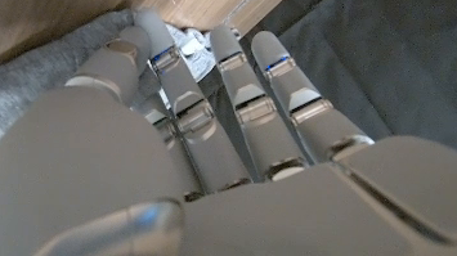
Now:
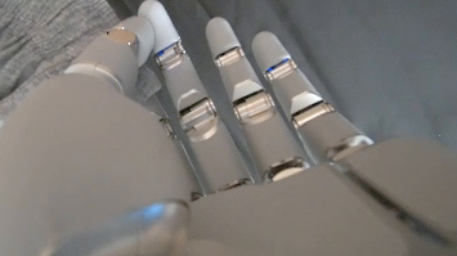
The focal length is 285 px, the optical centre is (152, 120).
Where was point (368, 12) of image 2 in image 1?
out of view
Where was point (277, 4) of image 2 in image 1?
out of view
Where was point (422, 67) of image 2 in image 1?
out of view
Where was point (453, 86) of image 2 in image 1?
out of view
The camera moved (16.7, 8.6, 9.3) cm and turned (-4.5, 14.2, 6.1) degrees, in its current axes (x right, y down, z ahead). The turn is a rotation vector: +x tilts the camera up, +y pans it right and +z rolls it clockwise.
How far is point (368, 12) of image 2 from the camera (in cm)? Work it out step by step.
In image 1: out of view, so can't triangulate
Estimated depth ≈ 43.0 cm
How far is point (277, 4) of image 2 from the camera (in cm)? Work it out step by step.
In image 1: out of view, so can't triangulate
Estimated depth ≈ 46.1 cm
